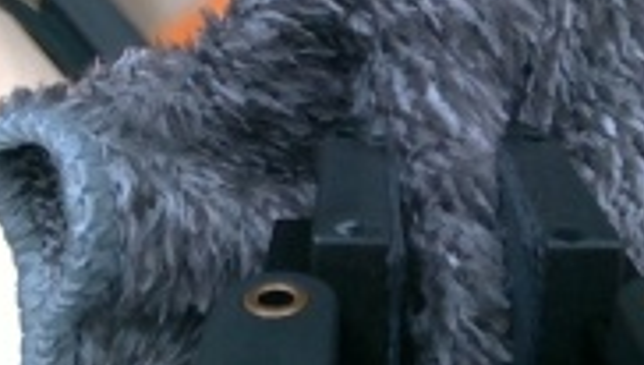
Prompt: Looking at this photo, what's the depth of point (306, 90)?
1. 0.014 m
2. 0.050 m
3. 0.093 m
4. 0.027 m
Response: 3. 0.093 m

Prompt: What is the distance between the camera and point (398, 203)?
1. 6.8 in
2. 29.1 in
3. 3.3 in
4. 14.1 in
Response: 3. 3.3 in

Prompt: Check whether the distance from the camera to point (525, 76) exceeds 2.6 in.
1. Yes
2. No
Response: 1. Yes

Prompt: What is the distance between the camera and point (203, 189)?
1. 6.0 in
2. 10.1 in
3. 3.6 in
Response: 3. 3.6 in

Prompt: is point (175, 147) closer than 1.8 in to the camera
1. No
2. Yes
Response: 1. No

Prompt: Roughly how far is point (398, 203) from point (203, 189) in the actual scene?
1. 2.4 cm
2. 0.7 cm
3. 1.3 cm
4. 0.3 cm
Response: 1. 2.4 cm

